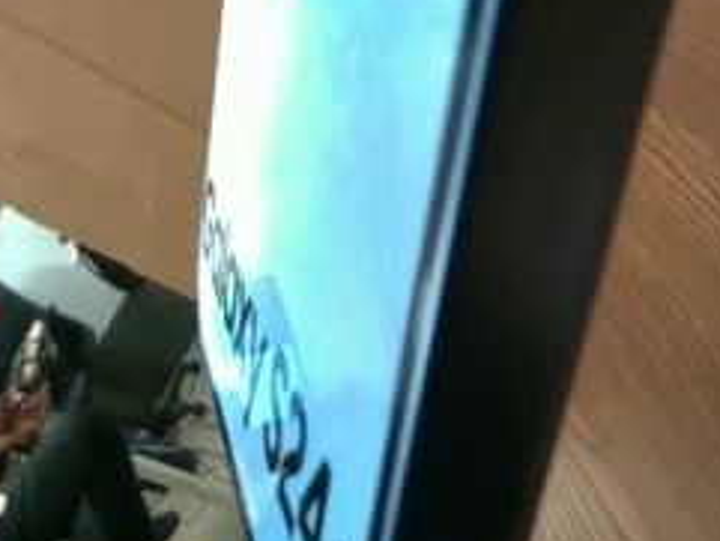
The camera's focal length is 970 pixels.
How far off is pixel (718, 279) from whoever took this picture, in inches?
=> The camera is 21.7 in from pixel (718, 279).
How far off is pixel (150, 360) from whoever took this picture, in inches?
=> The camera is 138.8 in from pixel (150, 360).
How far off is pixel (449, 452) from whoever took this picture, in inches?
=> The camera is 1.7 in from pixel (449, 452).
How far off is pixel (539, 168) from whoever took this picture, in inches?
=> The camera is 1.5 in from pixel (539, 168).
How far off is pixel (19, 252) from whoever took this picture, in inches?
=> The camera is 138.0 in from pixel (19, 252).
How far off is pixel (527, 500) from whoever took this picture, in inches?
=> The camera is 1.7 in from pixel (527, 500).
